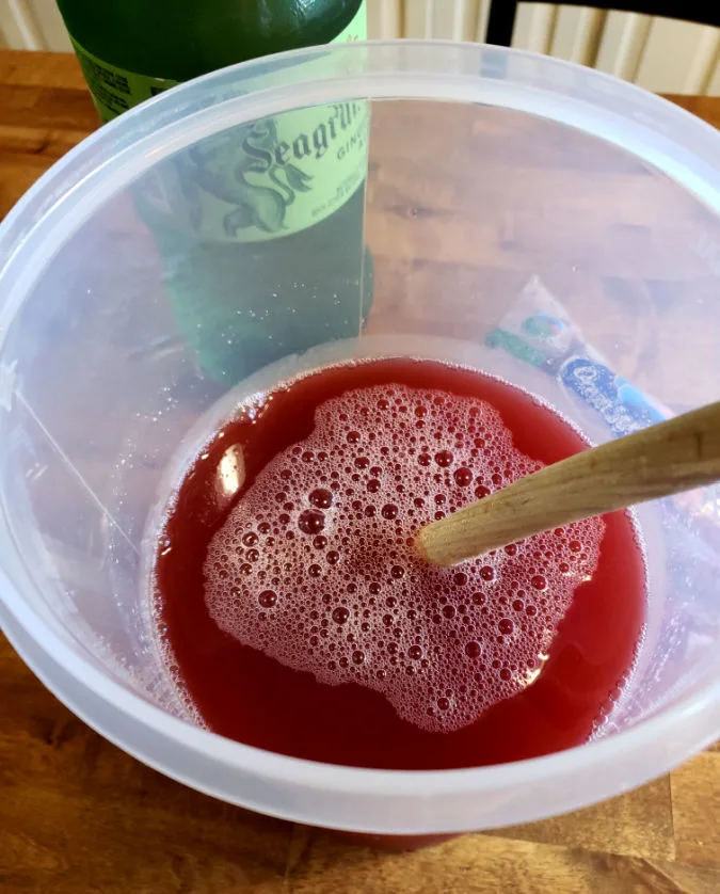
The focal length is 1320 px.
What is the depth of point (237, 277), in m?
0.465
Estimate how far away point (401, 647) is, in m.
0.433
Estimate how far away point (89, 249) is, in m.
0.404
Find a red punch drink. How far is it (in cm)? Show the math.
Pixel: (358, 586)
Edges: (166, 522), (640, 637)
Size in the image = sqrt((640 - 166)**2 + (637 - 522)**2) = 488 px
Real size ~ 16.5 cm
Distance = focal length * real size / size in the image = 1320 * 16.5 / 488 = 44.6 cm
